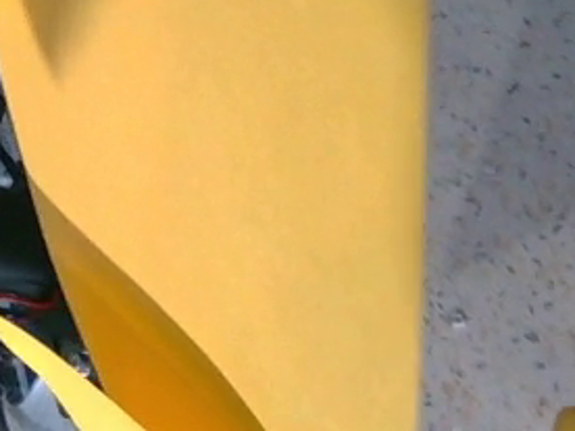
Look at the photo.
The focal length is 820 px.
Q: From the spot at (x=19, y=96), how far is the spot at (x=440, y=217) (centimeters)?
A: roughly 18.1 centimeters
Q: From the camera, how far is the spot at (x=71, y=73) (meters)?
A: 0.094 meters.
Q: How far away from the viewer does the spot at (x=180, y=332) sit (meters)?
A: It's roughly 0.097 meters from the lens.
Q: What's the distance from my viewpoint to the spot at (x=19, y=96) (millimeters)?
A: Looks like 117 millimeters.
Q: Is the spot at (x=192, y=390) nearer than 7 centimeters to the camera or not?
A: Nope.
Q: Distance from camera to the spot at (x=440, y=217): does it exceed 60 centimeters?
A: Nope.
